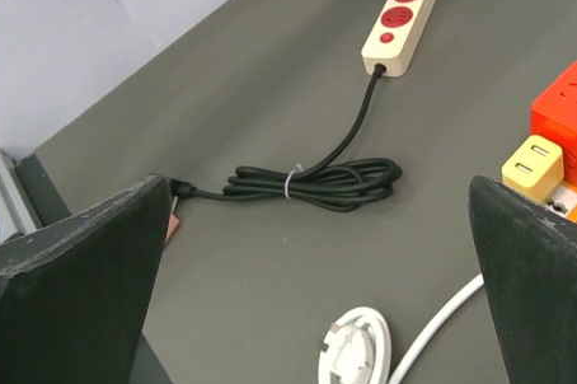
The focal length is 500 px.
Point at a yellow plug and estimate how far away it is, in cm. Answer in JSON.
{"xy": [533, 169], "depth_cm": 33.6}
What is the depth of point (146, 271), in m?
0.13
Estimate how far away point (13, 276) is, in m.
0.08
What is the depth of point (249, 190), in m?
0.47
